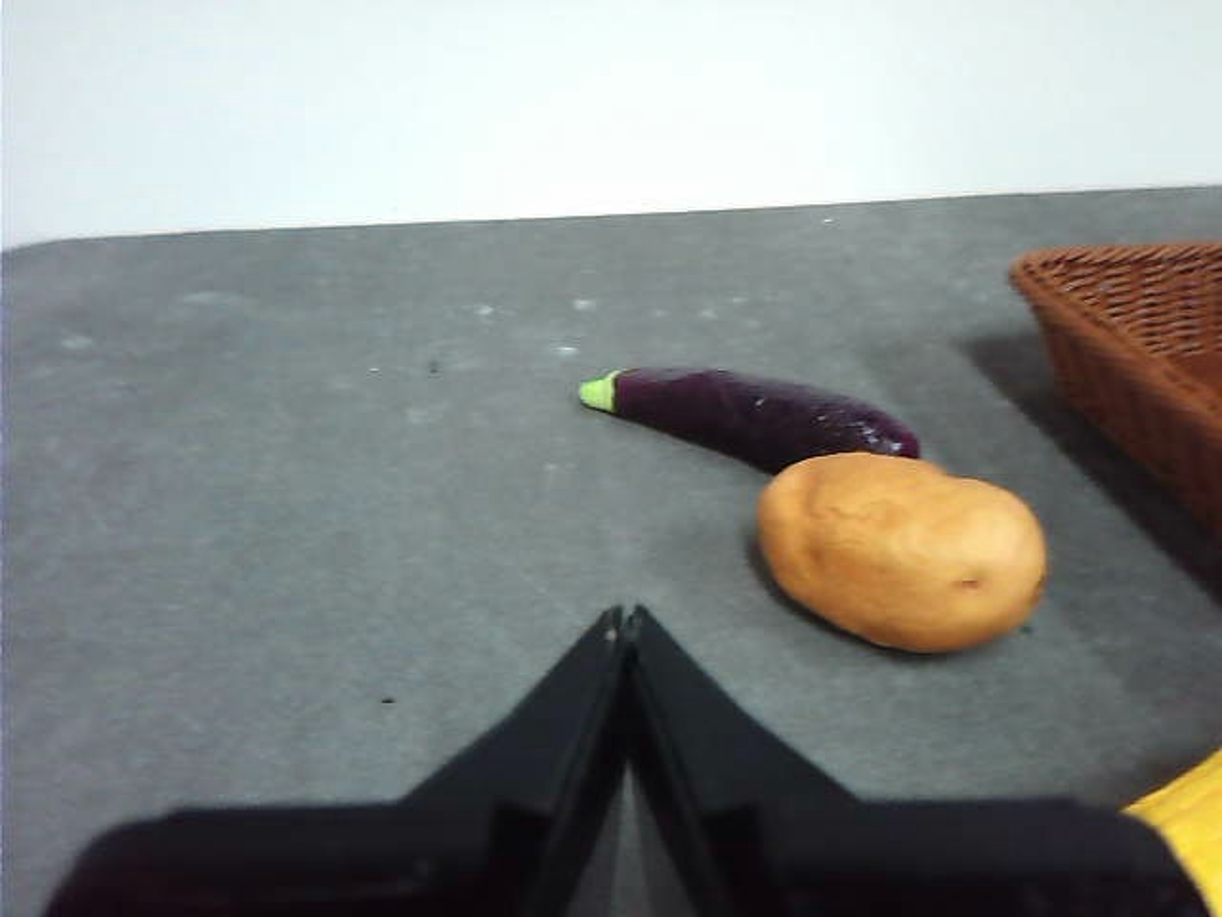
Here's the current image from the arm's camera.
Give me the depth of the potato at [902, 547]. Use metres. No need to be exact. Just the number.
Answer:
0.27
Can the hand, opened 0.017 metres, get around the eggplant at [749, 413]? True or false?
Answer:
false
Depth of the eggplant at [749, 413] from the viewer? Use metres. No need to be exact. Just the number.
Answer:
0.39
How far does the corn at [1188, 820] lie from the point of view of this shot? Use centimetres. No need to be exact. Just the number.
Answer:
20
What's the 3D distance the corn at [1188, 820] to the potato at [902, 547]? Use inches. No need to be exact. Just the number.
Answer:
4
